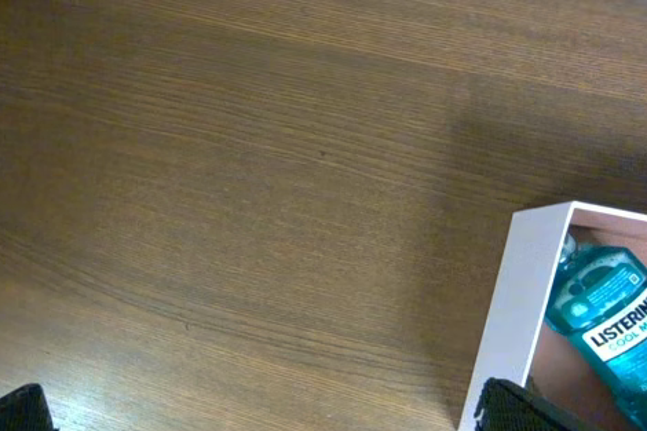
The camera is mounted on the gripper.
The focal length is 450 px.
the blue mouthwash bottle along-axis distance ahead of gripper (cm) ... 19.3
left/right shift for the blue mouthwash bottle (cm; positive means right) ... +24.8
